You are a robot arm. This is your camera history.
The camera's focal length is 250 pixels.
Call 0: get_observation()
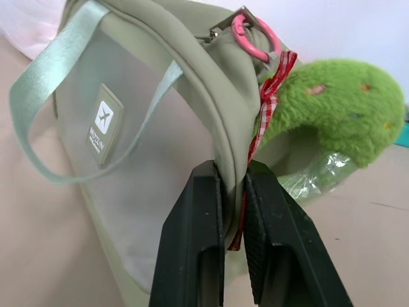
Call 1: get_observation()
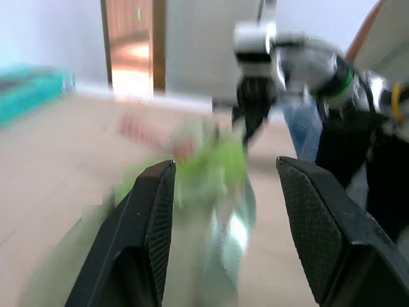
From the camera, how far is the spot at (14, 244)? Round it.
roughly 11 inches

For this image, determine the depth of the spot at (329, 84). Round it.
roughly 13 inches

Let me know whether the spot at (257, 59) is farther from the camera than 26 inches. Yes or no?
no

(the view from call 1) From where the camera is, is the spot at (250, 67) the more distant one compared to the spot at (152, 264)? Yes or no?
yes

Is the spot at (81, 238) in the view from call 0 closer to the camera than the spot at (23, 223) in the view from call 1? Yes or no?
yes

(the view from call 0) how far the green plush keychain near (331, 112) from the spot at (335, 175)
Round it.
roughly 1 inch

